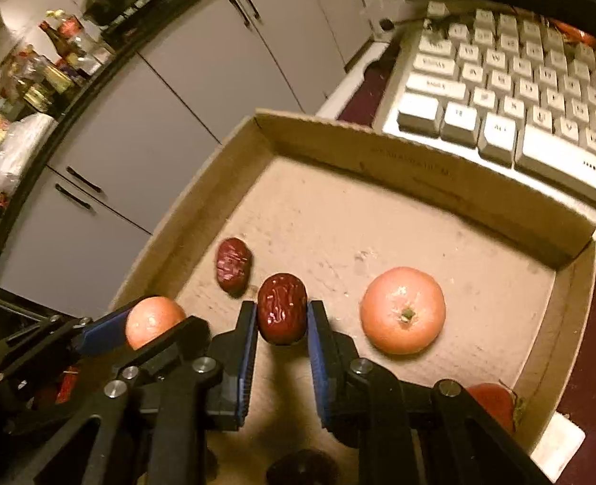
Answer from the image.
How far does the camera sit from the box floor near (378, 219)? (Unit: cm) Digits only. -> 15.2
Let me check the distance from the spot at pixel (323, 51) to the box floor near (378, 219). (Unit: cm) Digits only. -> 125.2
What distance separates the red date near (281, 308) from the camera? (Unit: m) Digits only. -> 0.114
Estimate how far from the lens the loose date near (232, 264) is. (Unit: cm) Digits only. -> 15.4
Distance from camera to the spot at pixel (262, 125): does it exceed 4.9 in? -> Yes.
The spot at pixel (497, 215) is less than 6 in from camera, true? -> Yes.
